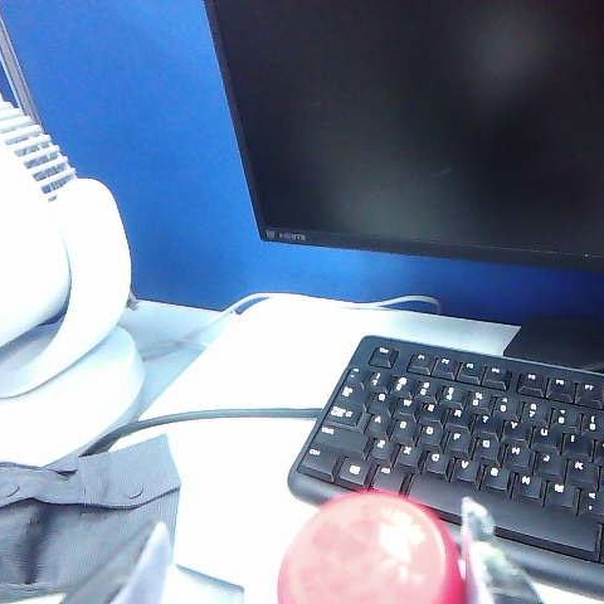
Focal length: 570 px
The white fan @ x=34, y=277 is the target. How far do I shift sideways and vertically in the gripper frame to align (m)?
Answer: 0.248 left and 0.130 down
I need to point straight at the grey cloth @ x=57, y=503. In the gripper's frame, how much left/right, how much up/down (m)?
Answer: 0.192 left and 0.220 down
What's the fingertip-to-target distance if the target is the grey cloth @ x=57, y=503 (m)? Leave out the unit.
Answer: 0.342
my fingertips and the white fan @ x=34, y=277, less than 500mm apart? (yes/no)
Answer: yes
